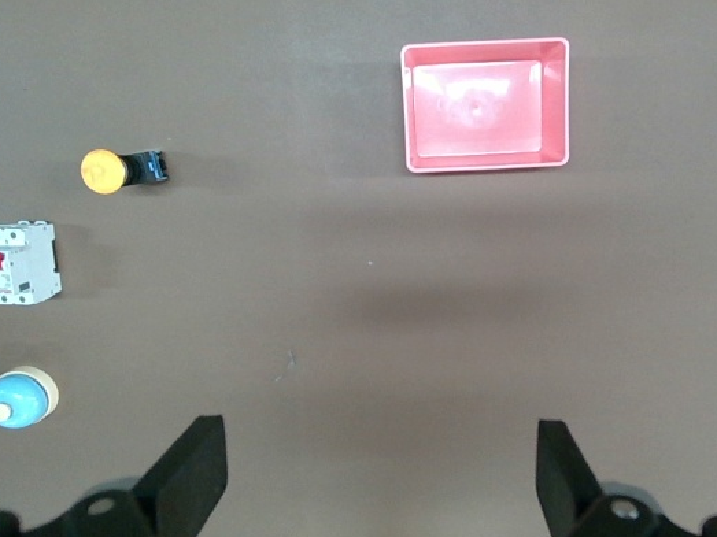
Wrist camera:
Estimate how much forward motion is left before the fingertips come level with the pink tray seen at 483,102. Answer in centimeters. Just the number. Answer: 38.2
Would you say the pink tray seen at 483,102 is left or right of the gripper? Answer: right
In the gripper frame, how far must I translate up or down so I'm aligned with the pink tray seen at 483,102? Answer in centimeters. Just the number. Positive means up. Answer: 15.4
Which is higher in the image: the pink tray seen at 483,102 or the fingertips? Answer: The pink tray seen at 483,102.
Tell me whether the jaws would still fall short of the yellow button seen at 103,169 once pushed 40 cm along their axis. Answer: Nope.
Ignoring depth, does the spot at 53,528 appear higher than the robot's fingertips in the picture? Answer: Nope.
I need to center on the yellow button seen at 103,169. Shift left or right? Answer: left
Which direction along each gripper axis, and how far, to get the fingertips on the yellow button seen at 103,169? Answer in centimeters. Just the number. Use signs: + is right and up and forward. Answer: -26.4, 8.7, 31.0
